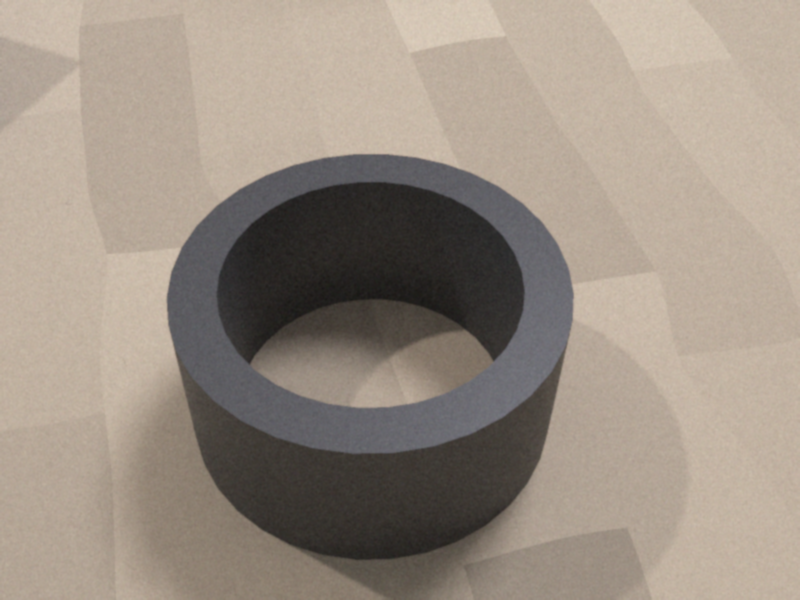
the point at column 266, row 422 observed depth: 21.2 centimetres
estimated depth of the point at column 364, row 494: 22.0 centimetres
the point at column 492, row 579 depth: 24.0 centimetres
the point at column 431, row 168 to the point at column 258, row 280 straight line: 5.7 centimetres
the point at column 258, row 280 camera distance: 27.0 centimetres
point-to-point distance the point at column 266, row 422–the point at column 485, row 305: 8.8 centimetres
